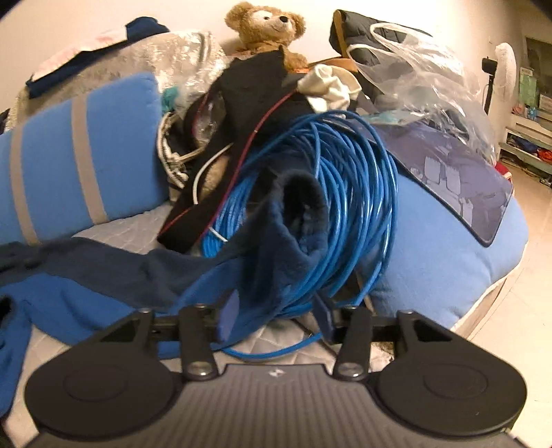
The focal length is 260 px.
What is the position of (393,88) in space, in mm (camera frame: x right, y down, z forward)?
(285, -357, 503)

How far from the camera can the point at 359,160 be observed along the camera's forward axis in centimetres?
26.1

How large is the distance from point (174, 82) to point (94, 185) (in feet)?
1.129

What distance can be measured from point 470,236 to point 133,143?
611 mm

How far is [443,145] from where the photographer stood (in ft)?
1.030

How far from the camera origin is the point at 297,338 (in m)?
0.246

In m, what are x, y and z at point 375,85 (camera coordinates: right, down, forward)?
(0.263, -0.396, 0.557)

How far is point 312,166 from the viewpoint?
299 mm

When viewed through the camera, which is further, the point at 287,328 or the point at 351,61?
the point at 351,61

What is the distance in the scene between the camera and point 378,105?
21.97 inches

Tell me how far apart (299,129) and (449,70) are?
0.440m

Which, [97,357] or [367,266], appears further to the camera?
[367,266]

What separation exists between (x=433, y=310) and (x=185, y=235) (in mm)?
323

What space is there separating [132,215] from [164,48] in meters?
0.460

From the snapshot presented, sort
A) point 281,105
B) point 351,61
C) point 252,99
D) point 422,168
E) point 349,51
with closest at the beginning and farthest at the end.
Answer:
1. point 422,168
2. point 281,105
3. point 252,99
4. point 349,51
5. point 351,61

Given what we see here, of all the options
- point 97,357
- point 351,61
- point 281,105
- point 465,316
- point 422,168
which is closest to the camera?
point 97,357

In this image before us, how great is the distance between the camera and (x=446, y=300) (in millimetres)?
207

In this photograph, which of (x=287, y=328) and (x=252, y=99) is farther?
(x=252, y=99)

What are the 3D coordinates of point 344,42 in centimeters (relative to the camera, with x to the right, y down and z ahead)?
(20.5, -57.6, 58.9)

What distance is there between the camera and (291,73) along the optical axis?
1.545 ft

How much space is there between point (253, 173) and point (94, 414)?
0.384 meters

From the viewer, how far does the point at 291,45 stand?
0.797m

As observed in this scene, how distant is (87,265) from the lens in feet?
1.147
